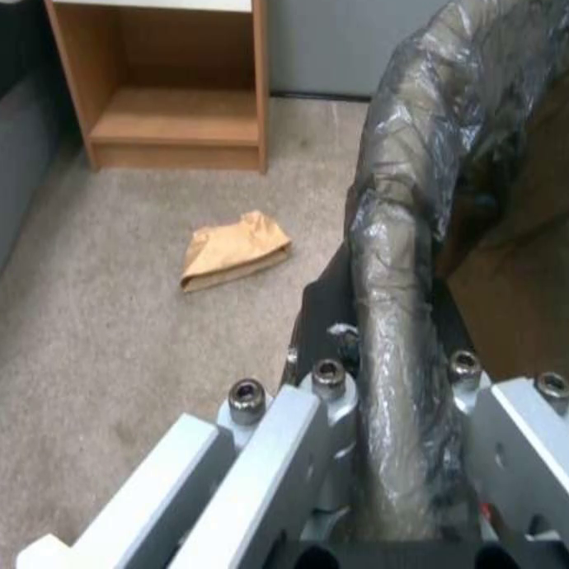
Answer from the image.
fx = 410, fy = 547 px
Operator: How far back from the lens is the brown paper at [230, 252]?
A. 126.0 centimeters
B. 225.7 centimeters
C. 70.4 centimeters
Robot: C
